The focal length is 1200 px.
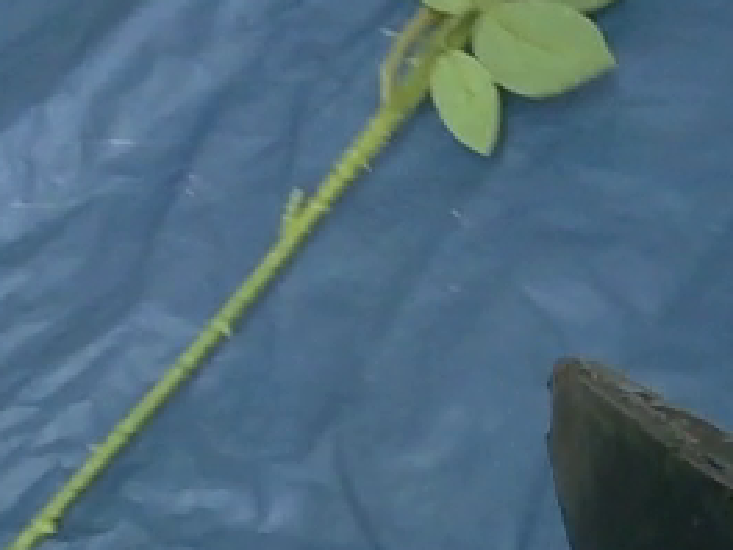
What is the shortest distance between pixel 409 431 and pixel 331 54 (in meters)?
0.138

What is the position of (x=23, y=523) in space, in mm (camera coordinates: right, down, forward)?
(-105, 76, 360)

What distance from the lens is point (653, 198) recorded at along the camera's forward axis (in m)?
0.358

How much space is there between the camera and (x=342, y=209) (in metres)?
0.374

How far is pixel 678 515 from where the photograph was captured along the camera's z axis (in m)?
0.114

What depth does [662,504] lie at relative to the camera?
4.63 inches

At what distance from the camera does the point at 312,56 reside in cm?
40.9

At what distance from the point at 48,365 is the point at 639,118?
19.8cm

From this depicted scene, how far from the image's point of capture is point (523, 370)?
343 mm

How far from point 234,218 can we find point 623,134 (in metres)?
0.122

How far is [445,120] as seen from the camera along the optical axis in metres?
0.364

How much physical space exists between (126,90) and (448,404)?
0.160m

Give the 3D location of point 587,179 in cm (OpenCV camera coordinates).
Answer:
(6.3, -2.8, 36.4)

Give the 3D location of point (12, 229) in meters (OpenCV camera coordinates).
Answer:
(-0.122, -0.016, 0.402)

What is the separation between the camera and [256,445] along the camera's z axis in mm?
351

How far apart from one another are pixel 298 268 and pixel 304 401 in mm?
43

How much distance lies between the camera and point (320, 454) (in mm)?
345

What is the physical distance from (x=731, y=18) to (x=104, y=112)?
0.204 metres
